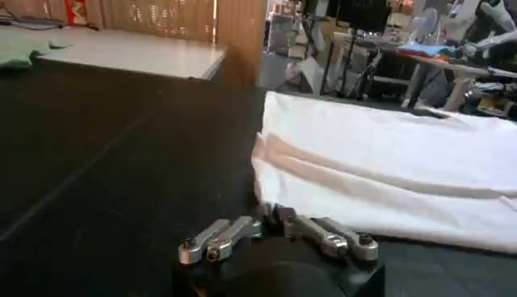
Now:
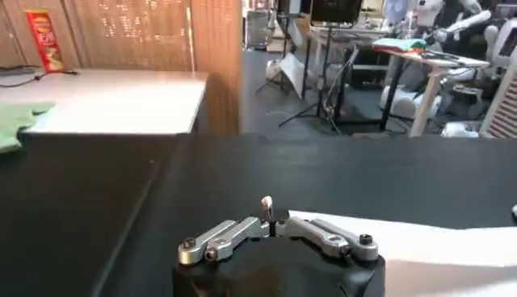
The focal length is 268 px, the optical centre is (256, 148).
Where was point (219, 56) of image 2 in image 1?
[241, 28]
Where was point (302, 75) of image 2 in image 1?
[321, 80]
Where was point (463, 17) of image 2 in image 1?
[495, 34]
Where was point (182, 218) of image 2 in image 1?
[182, 133]
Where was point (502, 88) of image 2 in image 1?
out of view
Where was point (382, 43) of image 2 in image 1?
[408, 48]
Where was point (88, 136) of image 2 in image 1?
[100, 69]
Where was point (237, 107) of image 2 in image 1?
[253, 82]
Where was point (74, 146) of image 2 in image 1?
[84, 73]
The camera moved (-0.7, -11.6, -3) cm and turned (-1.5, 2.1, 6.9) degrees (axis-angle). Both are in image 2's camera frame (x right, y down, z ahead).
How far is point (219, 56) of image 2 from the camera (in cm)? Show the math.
In image 1: (241, 28)
Lens distortion: small
Corrected for the turn = (241, 28) rotated by (1.5, -2.1, -6.9) degrees = (216, 22)
Disparity in y = 22 - 56 = -34 px
Pixels from centre = 22 - 148 = -126 px
Depth = (focal length · move down - pixels from centre · move ahead) / disparity = (268 · (-11.6) - (-126) · (-3)) / (-34) = (-3108.8 - 378) / (-34) = -3486.8 / (-34) = 102.6 cm
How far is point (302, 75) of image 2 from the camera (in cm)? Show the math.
In image 1: (321, 80)
Lens distortion: small
Corrected for the turn = (321, 80) rotated by (1.5, -2.1, -6.9) degrees = (302, 66)
Disparity in y = 66 - 75 = -9 px, too small to triangulate
Estimated depth ≈ 352.6 cm
